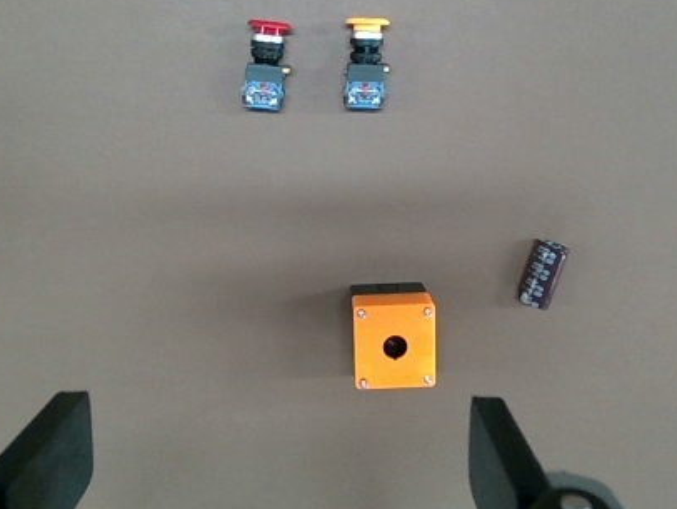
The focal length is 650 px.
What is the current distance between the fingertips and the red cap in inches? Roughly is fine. Approx. 17 in.
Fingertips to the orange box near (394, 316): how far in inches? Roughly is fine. Approx. 16 in.
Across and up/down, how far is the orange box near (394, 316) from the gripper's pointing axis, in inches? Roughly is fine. Right 3 in / down 4 in.
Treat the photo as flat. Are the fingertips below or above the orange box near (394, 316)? Below.
